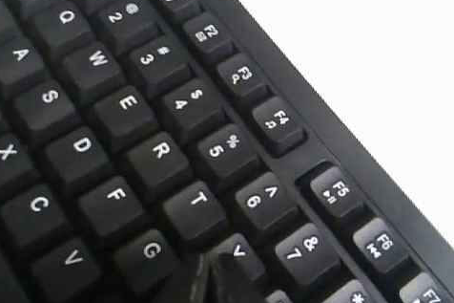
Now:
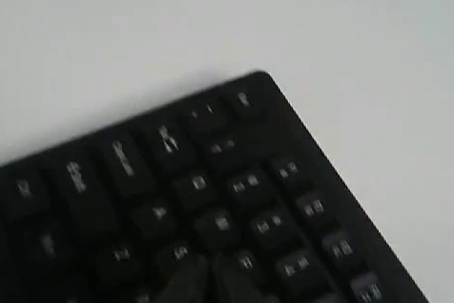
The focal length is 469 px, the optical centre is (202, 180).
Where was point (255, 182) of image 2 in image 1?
[134, 9]
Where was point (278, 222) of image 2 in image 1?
[164, 49]
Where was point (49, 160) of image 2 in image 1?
out of view
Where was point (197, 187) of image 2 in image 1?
[65, 20]
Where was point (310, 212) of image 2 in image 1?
[200, 36]
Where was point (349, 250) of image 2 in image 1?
[247, 72]
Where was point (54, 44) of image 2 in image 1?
out of view
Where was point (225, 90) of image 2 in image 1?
out of view
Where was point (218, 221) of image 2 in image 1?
[91, 54]
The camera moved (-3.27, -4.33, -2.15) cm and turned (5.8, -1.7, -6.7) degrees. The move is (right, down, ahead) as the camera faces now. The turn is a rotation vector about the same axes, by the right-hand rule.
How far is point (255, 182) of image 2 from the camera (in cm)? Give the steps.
In image 1: (134, 9)
Lens distortion: small
Without the rotation = (134, 9) rotated by (-5.8, 1.7, 6.7) degrees = (167, 56)
Shift in y = 56 - 182 = -126 px
Pixels from centre = 56 - 180 = -124 px
Depth = (focal length * move down - pixels from centre * move ahead) / shift = (469 * (-4.33) - (-124) * (-2.15)) / (-126) = (-2030.77 - 266.6) / (-126) = -2297.37 / (-126) = 18.2 cm
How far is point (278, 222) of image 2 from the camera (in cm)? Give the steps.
In image 1: (164, 49)
Lens distortion: small
Without the rotation = (164, 49) rotated by (-5.8, 1.7, 6.7) degrees = (191, 96)
Shift in y = 96 - 222 = -126 px
Pixels from centre = 96 - 180 = -84 px
Depth = (focal length * move down - pixels from centre * move ahead) / shift = (469 * (-4.33) - (-84) * (-2.15)) / (-126) = (-2030.77 - 180.6) / (-126) = -2211.37 / (-126) = 17.6 cm
